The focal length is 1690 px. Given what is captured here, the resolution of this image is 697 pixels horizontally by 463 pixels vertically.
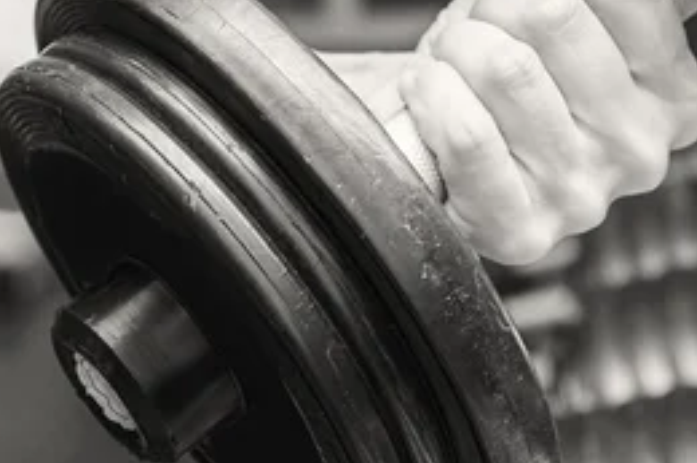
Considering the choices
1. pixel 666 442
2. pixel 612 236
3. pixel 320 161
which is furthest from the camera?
pixel 612 236

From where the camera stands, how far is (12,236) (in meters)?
3.43

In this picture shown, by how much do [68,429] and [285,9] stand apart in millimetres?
2171

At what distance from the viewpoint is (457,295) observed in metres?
0.55

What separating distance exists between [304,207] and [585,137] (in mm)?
126

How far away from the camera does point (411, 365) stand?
57 cm

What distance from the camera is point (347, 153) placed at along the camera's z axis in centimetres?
54

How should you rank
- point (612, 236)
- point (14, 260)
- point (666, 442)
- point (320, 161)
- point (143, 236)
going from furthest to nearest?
1. point (14, 260)
2. point (612, 236)
3. point (666, 442)
4. point (143, 236)
5. point (320, 161)

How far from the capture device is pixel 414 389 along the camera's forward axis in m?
0.57

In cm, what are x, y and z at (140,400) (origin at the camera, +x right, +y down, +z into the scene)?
(-7, 6, 60)

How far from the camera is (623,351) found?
1.58 m

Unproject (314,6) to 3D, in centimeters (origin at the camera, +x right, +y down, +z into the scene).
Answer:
(-10, -66, 494)

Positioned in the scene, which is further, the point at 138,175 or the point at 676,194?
the point at 676,194

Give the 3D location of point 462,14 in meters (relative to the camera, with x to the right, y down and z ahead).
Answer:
(0.04, -0.09, 0.66)

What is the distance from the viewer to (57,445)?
2880 mm

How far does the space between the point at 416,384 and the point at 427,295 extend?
0.04 meters

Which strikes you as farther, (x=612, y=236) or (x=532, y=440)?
(x=612, y=236)

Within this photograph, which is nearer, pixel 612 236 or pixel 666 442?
pixel 666 442

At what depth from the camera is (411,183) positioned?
0.54 metres

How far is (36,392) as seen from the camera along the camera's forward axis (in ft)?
10.2

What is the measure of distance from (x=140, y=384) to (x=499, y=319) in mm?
132

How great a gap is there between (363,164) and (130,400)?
0.13 metres

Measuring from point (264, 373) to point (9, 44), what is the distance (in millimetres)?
239
